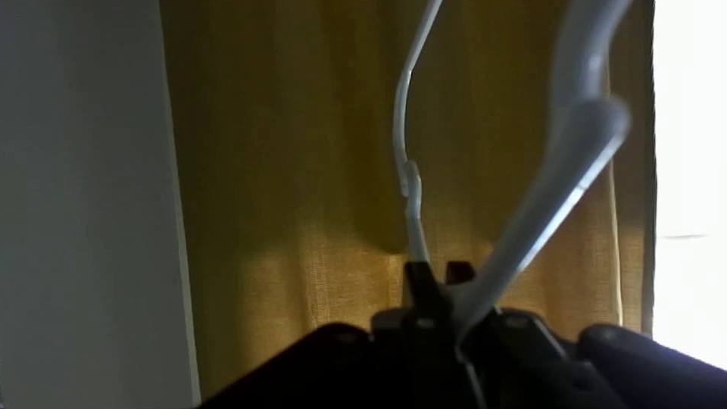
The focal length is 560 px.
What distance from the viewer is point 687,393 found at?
0.343ft

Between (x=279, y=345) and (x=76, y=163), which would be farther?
(x=76, y=163)

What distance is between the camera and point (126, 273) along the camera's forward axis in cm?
130.7

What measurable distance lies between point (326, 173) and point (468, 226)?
0.294m

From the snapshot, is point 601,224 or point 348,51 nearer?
point 348,51

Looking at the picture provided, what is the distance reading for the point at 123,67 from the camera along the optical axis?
128.1cm

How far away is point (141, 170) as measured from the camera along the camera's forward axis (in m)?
1.287

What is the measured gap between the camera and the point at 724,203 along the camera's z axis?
1.237m

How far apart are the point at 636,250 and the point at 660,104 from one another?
315 millimetres

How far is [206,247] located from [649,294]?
38.07 inches

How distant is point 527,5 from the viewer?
1057 mm

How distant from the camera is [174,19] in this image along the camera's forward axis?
1.081 m

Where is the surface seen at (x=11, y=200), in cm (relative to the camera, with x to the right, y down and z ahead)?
(-87.3, -1.1, 133.7)

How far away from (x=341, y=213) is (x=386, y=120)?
0.195 metres

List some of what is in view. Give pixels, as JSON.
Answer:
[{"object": "hanger", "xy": [539, 204]}]

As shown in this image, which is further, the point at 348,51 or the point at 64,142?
the point at 64,142

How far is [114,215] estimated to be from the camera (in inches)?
51.35

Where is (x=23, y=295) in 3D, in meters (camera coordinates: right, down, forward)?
(-0.856, 0.228, 1.347)
